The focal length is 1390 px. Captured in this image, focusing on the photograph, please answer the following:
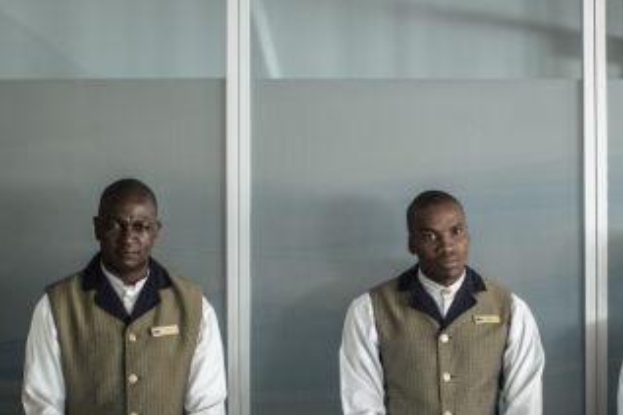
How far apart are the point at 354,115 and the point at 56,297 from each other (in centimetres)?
106

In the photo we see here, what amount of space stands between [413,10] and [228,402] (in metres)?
1.31

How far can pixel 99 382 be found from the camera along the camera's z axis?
3734mm

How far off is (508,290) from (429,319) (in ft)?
0.97

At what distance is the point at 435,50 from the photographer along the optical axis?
4259 millimetres

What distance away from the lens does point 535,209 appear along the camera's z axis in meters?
4.21

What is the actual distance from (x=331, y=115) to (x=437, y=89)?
1.09 feet

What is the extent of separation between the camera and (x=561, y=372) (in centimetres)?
417

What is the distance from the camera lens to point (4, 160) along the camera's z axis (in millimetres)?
4267

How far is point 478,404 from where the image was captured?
3.76 metres

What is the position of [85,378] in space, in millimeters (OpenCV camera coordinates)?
(-604, 458, 3749)

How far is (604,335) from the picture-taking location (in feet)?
13.6

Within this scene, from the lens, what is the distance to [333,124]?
423cm

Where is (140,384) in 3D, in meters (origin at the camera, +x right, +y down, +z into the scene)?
(-0.45, 0.47, 3.72)

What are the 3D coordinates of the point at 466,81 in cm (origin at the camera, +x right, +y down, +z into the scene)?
(47, -38, 424)

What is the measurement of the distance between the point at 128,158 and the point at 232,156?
0.32 m

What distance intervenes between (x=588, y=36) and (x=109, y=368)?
176 centimetres

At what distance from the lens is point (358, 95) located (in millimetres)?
4237
